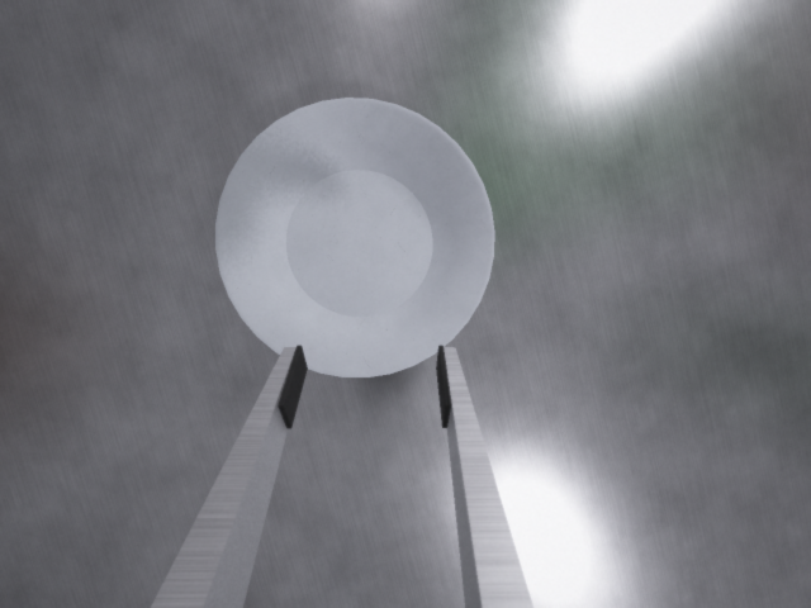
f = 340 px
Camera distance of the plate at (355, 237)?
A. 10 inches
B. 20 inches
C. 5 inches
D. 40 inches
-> A
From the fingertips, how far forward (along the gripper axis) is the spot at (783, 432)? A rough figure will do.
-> 2 inches.
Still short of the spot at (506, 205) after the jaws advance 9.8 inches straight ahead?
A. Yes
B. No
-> B
